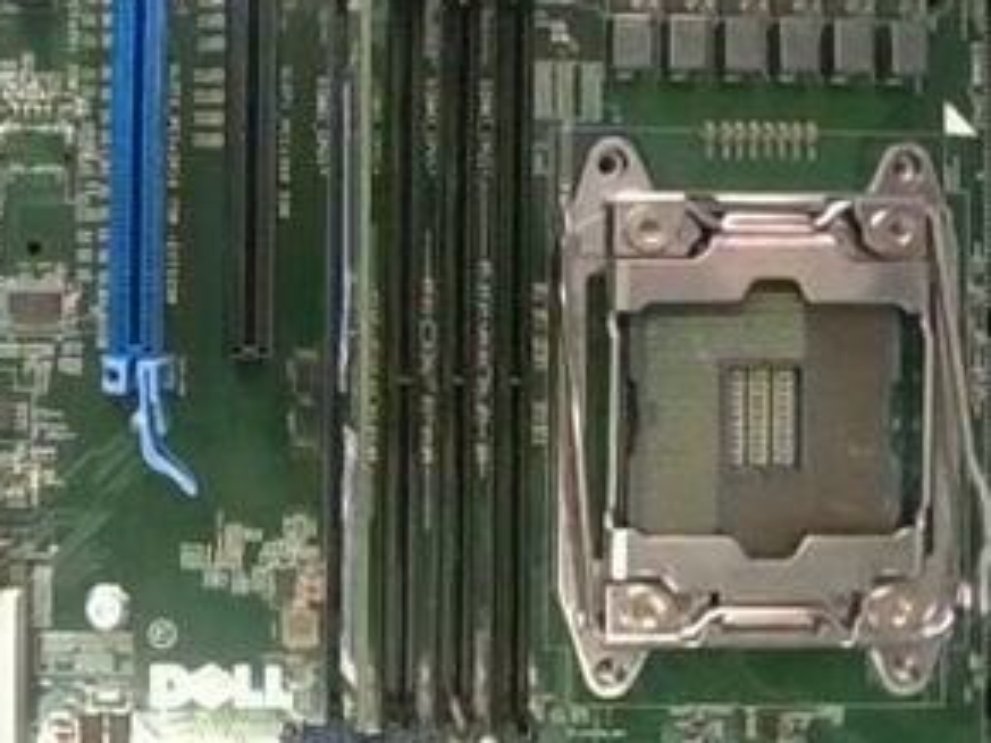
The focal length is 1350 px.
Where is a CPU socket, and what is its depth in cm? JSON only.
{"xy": [761, 393], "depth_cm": 25.1}
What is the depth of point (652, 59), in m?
0.253
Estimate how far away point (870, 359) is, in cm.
25.2
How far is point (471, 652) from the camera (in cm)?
24.9
